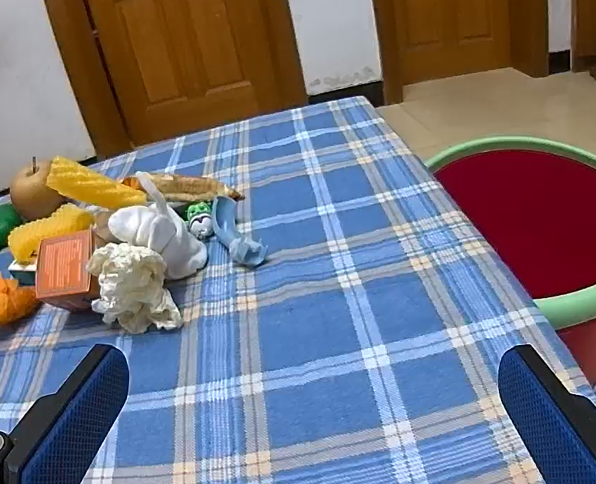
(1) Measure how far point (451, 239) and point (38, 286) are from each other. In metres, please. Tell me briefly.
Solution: approx 0.286 m
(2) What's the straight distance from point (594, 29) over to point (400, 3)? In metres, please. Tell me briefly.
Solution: About 1.159 m, straight-line.
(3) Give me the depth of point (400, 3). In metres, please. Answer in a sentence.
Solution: The camera is 1.872 m from point (400, 3).
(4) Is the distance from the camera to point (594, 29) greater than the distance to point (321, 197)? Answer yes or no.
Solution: Yes
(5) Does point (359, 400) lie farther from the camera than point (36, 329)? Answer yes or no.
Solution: No
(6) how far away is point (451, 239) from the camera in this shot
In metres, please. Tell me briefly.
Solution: 0.287 m from the camera.
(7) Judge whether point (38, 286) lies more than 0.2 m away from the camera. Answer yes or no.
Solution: Yes
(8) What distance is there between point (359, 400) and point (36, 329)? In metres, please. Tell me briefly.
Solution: Close to 0.248 m.
